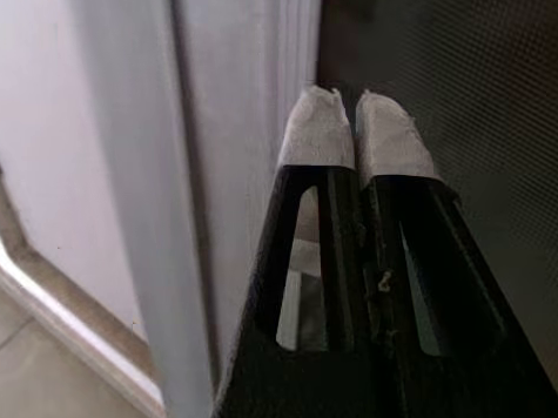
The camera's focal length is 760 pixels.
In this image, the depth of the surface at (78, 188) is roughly 0.95 meters.
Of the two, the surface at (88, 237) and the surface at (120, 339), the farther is the surface at (120, 339).
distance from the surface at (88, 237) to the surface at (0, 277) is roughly 0.44 meters
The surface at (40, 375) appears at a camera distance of 1.38 meters.
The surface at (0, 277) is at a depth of 1.41 meters.
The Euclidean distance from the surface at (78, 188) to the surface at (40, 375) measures 0.56 meters.
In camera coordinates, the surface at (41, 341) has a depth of 1.42 meters.
